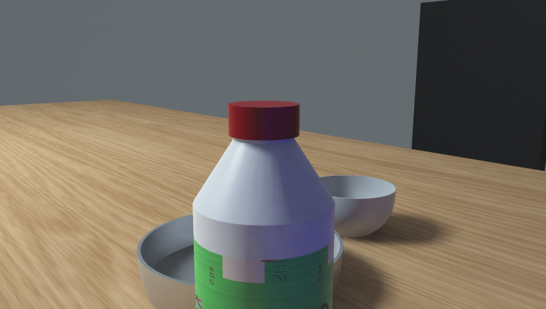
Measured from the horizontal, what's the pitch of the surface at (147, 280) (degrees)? 83 degrees.
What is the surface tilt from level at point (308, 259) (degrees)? 90 degrees.
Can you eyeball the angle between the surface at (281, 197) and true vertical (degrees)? 33 degrees.
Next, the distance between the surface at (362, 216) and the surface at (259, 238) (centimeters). 23.8 cm.
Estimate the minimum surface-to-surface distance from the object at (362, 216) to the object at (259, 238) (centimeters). 16.3 cm.
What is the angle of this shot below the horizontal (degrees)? 12 degrees.
